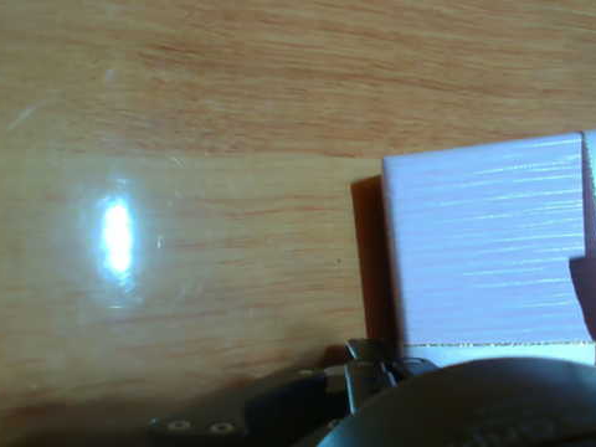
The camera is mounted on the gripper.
Q: The spot at pixel [102, 158] is how far from the camera?
(1) 208 millimeters
(2) 427 millimeters
A: 1
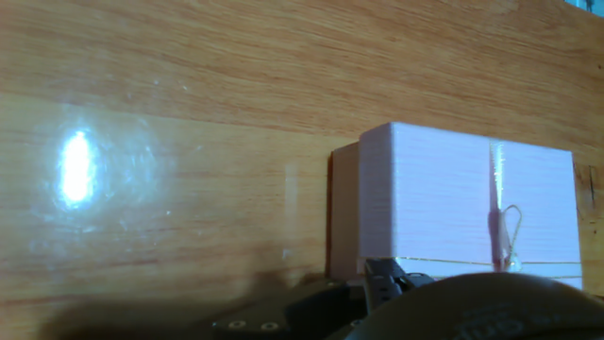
Q: The spot at pixel [255, 100] is how far from the camera?
(1) 276 millimeters
(2) 492 millimeters
A: 1
